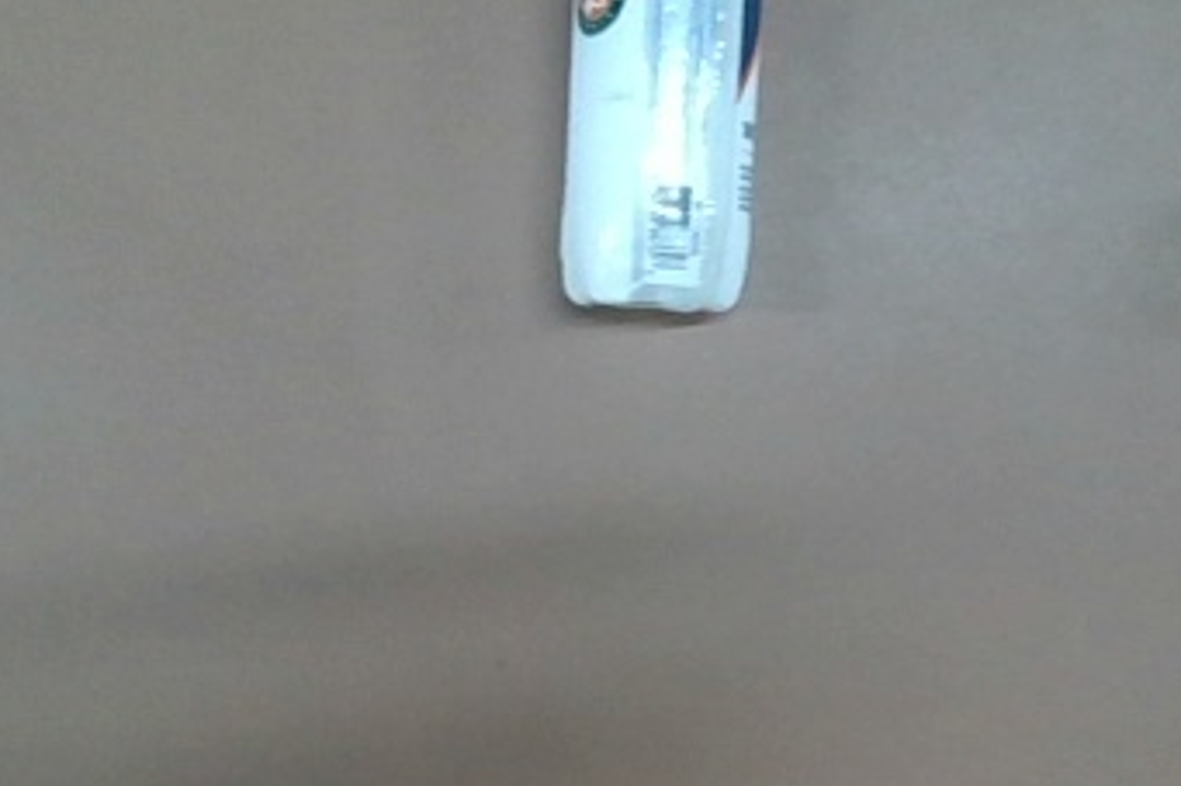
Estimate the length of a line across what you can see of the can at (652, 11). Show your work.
Real size ≈ 7.2 cm
Opposite edges: (571, 7), (761, 18)
Size in the image = √((761 - 571)² + (18 - 7)²) = 190 px
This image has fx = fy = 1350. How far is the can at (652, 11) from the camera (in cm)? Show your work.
Distance from the camera = focal length · real size / size in the image = 1350 · 7.2 / 190 = 51.2 cm
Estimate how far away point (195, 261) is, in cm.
58.8
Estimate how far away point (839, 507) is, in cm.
59.4
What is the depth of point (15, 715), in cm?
62.5
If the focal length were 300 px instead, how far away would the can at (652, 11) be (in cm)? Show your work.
Distance from the camera = focal length · real size / size in the image = 300 · 7.2 / 190 = 11.4 cm
